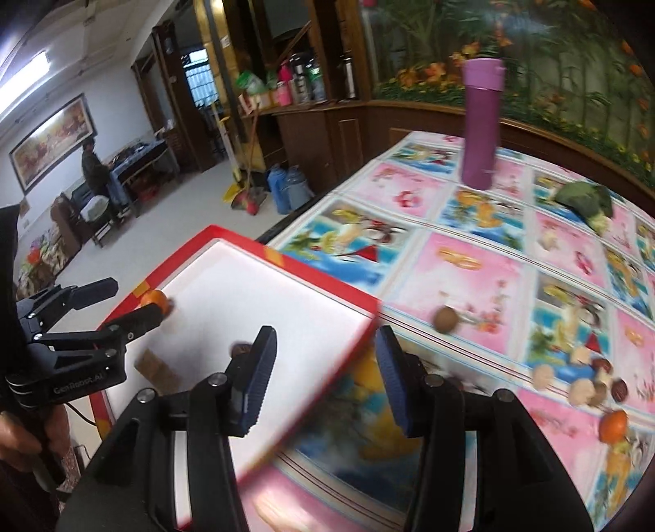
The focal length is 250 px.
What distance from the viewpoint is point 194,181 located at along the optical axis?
2.896 meters

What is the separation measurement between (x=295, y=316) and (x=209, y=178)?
3.224 m

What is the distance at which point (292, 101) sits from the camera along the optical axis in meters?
1.422

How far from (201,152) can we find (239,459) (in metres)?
3.808

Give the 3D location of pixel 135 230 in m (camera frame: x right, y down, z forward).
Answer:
(-2.200, -0.466, 2.312)

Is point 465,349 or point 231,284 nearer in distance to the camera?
point 465,349

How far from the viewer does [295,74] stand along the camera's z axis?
1341 millimetres

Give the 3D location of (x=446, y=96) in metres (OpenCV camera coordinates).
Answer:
(0.595, -0.848, 0.911)

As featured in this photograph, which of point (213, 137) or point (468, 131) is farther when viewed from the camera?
point (213, 137)

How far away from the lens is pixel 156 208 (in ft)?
8.500

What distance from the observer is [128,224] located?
2512 millimetres

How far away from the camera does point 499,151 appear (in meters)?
0.396

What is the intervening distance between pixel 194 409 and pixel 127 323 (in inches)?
3.93

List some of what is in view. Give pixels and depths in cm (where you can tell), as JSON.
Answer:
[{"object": "orange", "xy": [155, 299]}, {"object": "brown round fruit", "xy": [446, 319], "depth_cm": 18.8}, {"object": "red-rimmed white tray", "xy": [327, 286], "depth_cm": 21.9}, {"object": "purple bottle", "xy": [482, 122], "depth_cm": 26.9}, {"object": "dark red date", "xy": [240, 349]}, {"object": "brown block", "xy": [157, 368], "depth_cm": 18.6}]

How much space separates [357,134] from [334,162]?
227 millimetres

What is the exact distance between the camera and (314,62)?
121.8 cm

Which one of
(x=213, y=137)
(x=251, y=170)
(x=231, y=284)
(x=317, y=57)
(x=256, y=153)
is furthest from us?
(x=213, y=137)

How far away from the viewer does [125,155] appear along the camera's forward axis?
2.563 metres
